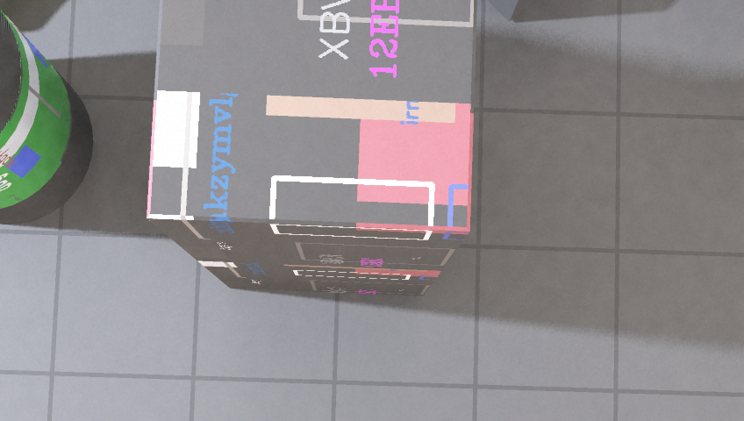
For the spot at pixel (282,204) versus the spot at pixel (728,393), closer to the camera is the spot at pixel (282,204).
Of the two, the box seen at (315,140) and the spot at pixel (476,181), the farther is the spot at pixel (476,181).
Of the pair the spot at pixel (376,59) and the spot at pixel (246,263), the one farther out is the spot at pixel (246,263).
